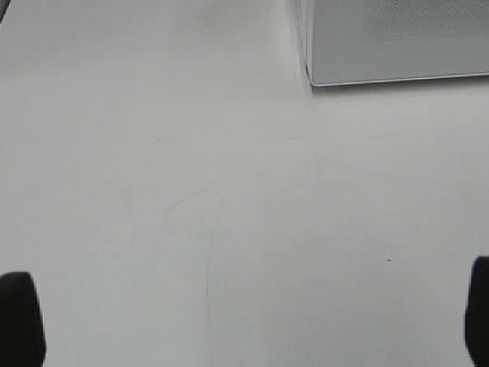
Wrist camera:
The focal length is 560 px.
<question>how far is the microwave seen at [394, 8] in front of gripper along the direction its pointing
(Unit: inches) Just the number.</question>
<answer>14</answer>
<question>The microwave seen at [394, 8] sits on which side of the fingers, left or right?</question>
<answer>right</answer>
